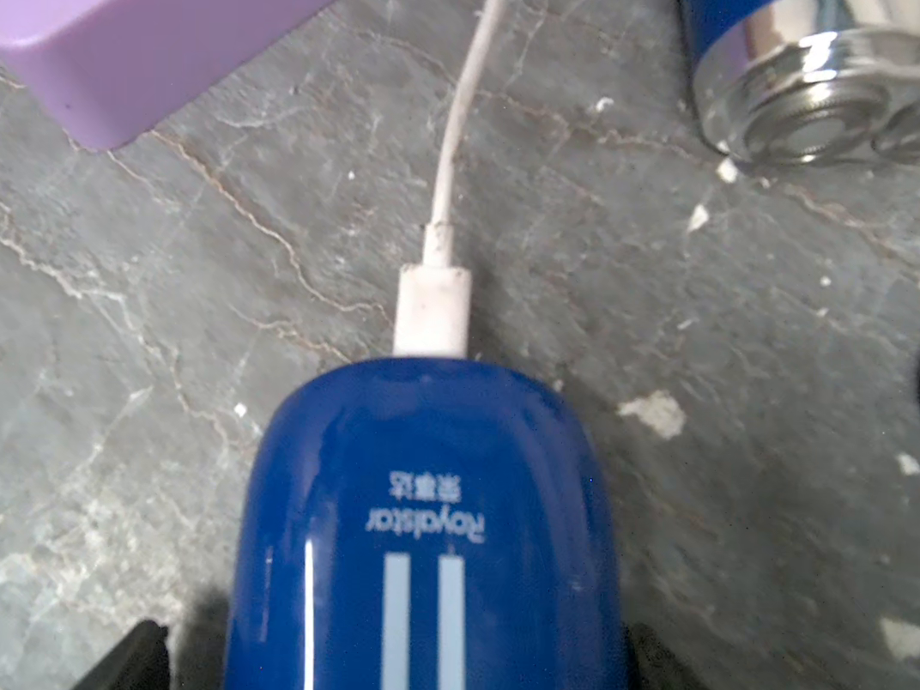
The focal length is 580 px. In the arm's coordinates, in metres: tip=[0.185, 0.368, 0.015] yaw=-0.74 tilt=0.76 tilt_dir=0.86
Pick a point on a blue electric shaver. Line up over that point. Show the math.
Blue electric shaver: pixel (426, 586)
Where the gripper would land: (402, 647)
Offset right in the image ≈ 0.003 m
Offset up in the image ≈ 0.013 m
Image right, in the arm's axes = (cos(yaw), sin(yaw)) = (cos(-0.74), sin(-0.74)) = (0.738, -0.674)
Image up, in the arm's axes = (-sin(yaw), cos(yaw)) = (0.674, 0.738)
Move = offset right × image right + offset up × image up = 0.003 × (0.738, -0.674) + 0.013 × (0.674, 0.738) = (0.011, 0.008) m
New position = tip + move = (0.185, 0.368) + (0.011, 0.008) = (0.196, 0.376) m
Distance to move = √(0.011² + 0.008²) = 0.014 m
Lined up to begin with (within 0.02 m)? 0.014 < 0.02, so yes
